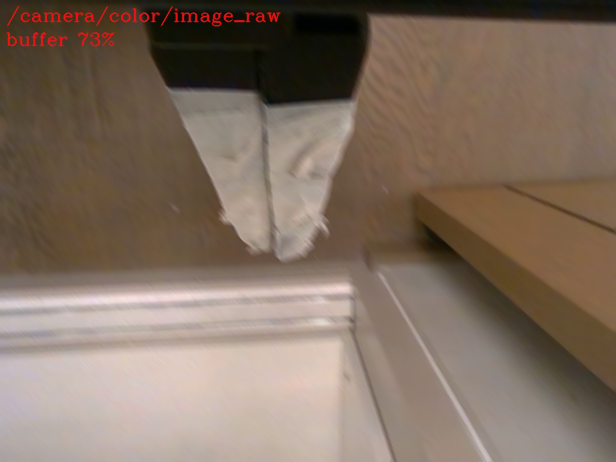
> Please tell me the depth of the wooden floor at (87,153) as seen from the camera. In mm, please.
675
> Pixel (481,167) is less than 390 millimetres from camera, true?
no
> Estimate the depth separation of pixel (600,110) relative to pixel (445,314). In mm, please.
161
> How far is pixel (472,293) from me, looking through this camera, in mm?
588
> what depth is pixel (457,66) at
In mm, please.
668
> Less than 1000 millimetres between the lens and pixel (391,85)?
yes
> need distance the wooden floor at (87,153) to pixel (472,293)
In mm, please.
633
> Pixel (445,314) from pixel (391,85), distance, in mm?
371
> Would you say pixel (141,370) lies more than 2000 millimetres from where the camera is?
no
